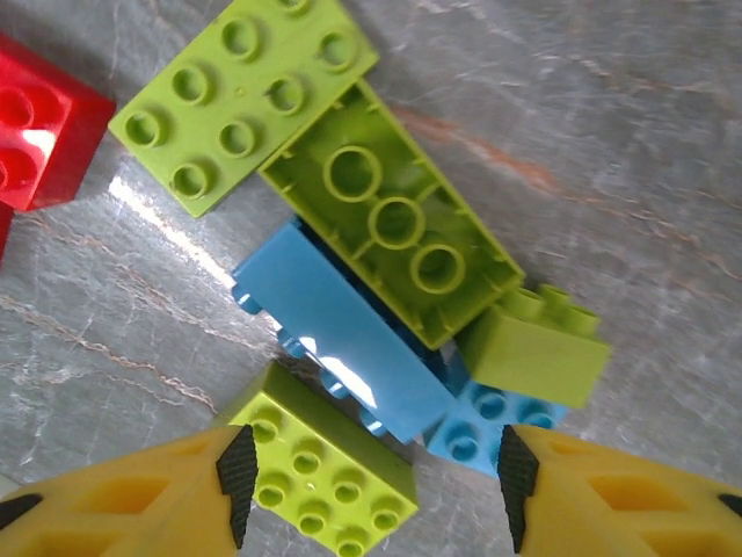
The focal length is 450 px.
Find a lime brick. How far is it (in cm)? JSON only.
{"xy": [331, 480], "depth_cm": 13.8}
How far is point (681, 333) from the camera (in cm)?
14.8
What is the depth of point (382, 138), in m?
0.11
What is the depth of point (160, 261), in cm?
13.4
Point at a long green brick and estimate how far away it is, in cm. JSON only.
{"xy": [267, 69], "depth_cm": 10.9}
